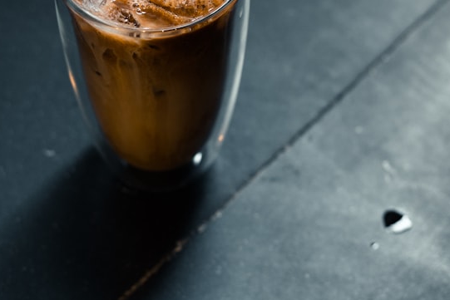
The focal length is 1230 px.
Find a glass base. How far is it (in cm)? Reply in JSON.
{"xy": [158, 175], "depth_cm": 60.2}
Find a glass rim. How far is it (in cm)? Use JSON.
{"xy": [151, 30], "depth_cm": 50.4}
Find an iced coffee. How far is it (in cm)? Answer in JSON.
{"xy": [156, 27], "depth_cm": 51.1}
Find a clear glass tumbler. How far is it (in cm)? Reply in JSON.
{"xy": [155, 70], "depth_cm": 52.7}
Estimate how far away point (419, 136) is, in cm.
63.7
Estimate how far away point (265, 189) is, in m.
0.60
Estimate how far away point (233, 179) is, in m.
0.61
